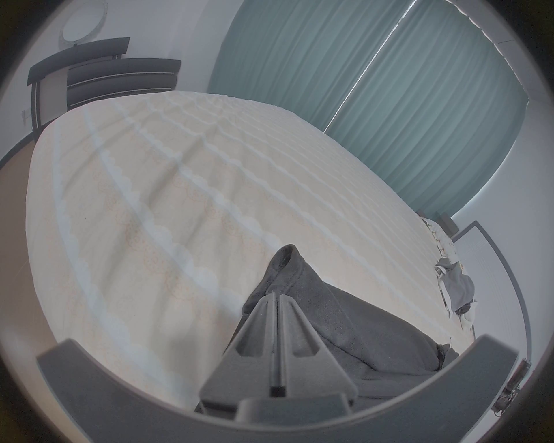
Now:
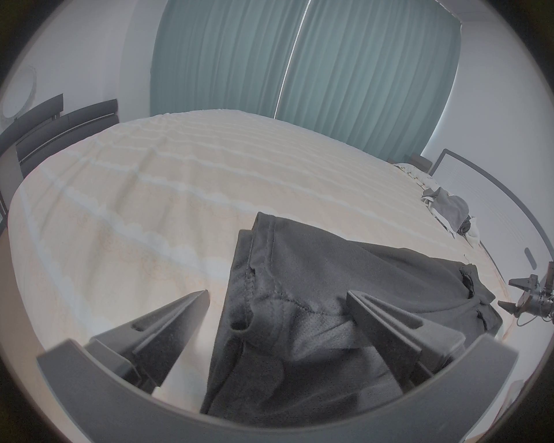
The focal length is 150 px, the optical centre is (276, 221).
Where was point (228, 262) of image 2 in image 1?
[243, 300]
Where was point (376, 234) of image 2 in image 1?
[379, 302]
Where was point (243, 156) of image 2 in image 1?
[286, 177]
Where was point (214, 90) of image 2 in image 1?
[276, 85]
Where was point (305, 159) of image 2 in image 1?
[343, 196]
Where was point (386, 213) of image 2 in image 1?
[398, 279]
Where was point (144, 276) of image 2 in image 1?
[165, 290]
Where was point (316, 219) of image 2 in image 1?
[333, 274]
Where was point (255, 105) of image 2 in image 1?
[310, 113]
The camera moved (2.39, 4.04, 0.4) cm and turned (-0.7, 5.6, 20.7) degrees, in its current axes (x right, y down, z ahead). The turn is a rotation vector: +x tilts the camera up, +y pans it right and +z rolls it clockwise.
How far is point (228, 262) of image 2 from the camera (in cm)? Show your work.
Match in image 1: (243, 300)
Lens distortion: too large to triangulate
Depth ~ 11.0 cm
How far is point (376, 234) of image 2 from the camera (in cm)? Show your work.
Match in image 1: (379, 302)
Lens distortion: too large to triangulate
Depth ~ 19.0 cm
